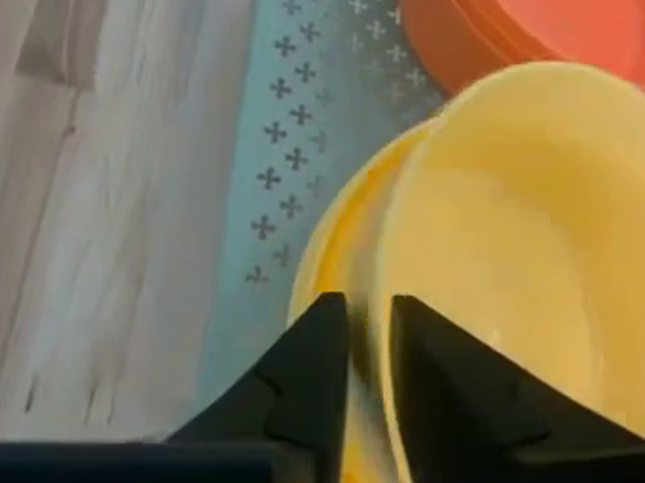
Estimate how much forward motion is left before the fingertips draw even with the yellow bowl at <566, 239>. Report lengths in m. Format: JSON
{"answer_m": 0.053}
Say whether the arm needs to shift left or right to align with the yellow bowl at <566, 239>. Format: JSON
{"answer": "right"}
